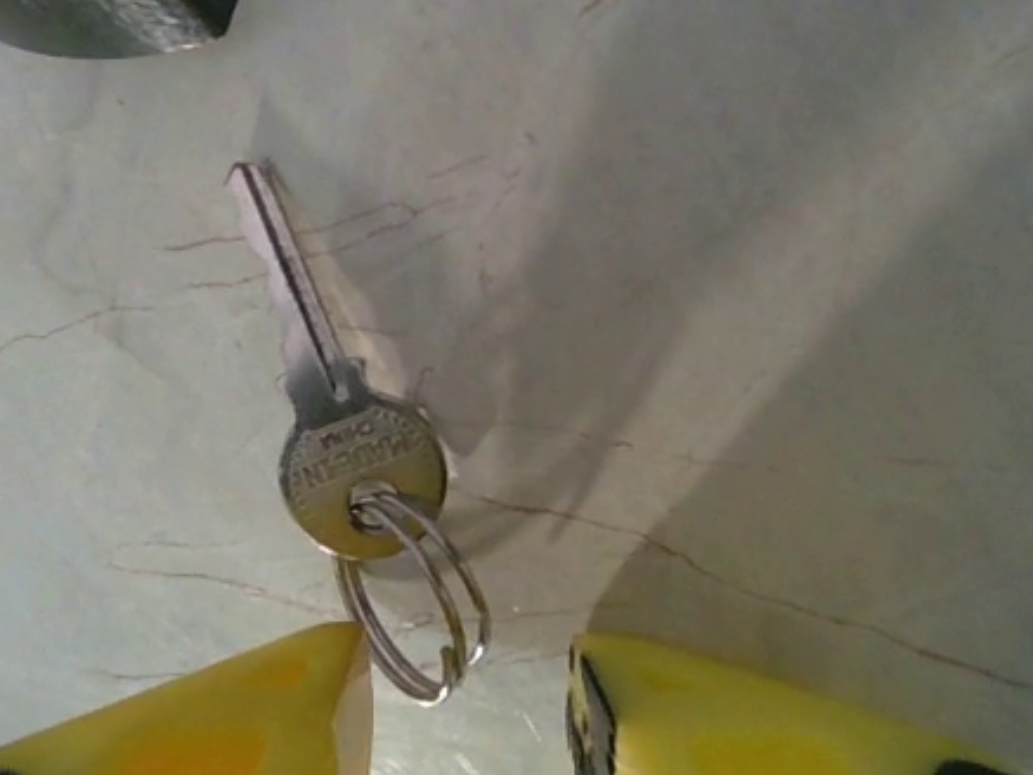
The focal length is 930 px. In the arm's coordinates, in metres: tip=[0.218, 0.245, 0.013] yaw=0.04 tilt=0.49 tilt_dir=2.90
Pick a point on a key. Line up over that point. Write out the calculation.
Key: pixel (360, 443)
Going straight down, the gripper lands at: (488, 649)
Error right in the image ~ -0.011 m
Error up in the image ~ 0.022 m
Image right, in the arm's axes = (cos(yaw), sin(yaw)) = (cos(0.04), sin(0.04)) = (0.999, 0.040)
Image up, in the arm's axes = (-sin(yaw), cos(yaw)) = (-0.040, 0.999)
Move = error right * image right + error up * image up = -0.011 * (0.999, 0.040) + 0.022 * (-0.040, 0.999) = (-0.012, 0.022) m
Goal = tip + move = (0.218, 0.245) + (-0.012, 0.022) = (0.206, 0.267) m
Distance to move = sqrt((-0.012)**2 + 0.022**2) = 0.025 m
Lined up before moving (within 0.02 m)? 0.025 >= 0.02, so no
